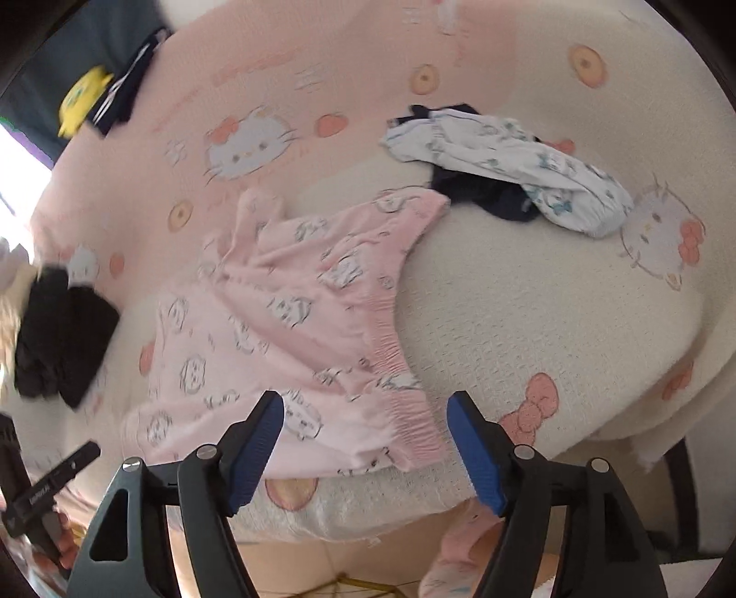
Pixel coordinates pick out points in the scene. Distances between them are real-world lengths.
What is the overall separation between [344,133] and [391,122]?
0.085 metres

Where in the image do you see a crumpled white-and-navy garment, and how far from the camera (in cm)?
[502,170], 22.2 cm

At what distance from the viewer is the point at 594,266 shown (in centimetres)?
18.7

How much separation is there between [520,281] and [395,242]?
119mm

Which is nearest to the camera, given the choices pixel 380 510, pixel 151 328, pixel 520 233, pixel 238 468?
pixel 238 468

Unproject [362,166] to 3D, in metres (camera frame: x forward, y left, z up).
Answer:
(0.358, 0.003, 0.209)

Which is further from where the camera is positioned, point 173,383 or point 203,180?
point 203,180

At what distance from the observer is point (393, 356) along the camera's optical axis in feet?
0.674

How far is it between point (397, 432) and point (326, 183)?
1.090 ft

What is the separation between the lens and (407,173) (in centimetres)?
32.0

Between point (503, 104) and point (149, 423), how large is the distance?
0.681 m

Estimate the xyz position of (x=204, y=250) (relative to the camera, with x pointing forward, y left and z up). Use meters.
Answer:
(0.361, 0.238, 0.097)

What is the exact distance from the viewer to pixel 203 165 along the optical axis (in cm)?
45.1

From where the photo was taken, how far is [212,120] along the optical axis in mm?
396

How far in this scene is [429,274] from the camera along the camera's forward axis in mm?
238

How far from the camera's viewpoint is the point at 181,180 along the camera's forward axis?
18.01 inches

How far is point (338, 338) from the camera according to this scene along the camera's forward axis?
0.756 feet

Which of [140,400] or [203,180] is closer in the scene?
[140,400]
